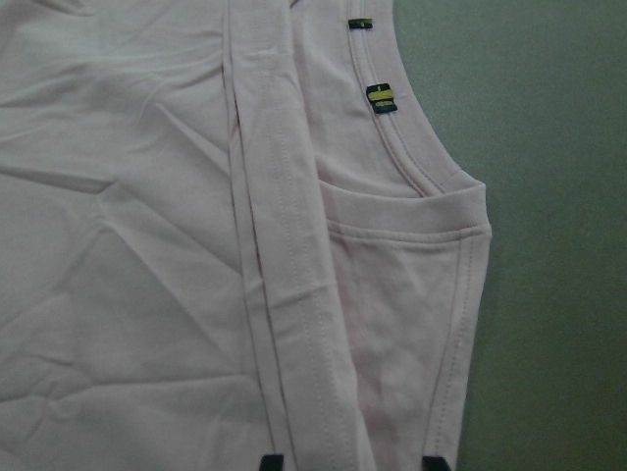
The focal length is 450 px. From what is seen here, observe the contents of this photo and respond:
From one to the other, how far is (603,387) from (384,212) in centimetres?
10.6

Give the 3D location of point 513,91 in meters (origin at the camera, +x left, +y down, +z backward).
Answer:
(-0.097, -0.070, -0.221)

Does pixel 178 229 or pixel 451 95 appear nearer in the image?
pixel 178 229

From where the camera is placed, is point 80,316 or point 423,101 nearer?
point 80,316

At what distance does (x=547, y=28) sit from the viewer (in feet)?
0.770

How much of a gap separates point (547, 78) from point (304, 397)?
189mm

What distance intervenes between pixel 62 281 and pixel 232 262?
7.2 centimetres

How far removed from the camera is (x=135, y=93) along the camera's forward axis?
225 millimetres

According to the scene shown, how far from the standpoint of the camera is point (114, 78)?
0.753 ft

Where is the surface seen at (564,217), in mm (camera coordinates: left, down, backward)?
(-108, -8, -194)

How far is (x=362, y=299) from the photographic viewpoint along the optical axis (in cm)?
18.3

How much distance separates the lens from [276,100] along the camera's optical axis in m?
0.215

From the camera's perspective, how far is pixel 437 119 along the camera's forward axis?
0.709 feet

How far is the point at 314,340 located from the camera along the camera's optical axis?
0.176m

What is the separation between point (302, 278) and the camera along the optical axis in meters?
0.185

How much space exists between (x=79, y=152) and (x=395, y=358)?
0.561 ft

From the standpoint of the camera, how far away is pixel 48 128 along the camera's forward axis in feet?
0.724

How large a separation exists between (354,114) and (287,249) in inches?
3.00

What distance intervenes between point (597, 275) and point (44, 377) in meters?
0.224

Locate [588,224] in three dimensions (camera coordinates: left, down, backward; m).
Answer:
(-0.117, -0.005, -0.193)
